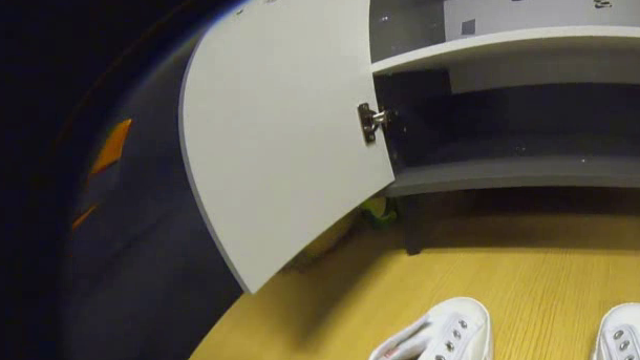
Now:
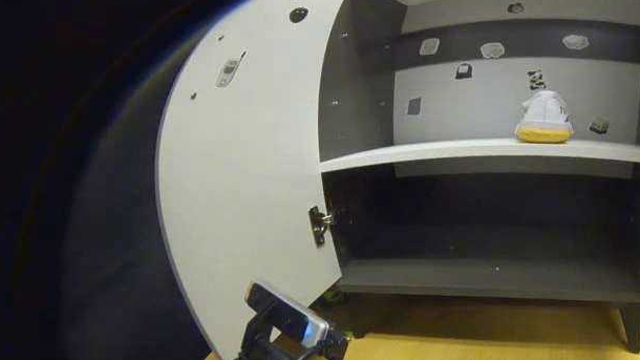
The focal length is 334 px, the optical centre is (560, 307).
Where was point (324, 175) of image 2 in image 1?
[376, 76]
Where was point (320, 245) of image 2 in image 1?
[370, 143]
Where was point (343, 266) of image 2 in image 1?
[397, 171]
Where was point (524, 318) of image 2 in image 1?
[608, 228]
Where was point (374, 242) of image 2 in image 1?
[429, 156]
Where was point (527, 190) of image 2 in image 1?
[600, 98]
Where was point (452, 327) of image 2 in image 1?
[526, 238]
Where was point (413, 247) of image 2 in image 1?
[478, 152]
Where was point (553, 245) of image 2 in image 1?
[639, 147]
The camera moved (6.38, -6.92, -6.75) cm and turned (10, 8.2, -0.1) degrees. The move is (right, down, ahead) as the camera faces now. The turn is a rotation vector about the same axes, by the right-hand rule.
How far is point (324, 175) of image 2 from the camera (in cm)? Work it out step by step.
Match in image 1: (376, 76)
Lens distortion: too large to triangulate
Estimated depth ≈ 34.8 cm
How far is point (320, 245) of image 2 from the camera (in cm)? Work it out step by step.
Match in image 1: (370, 143)
Lens distortion: too large to triangulate
Estimated depth ≈ 36.8 cm
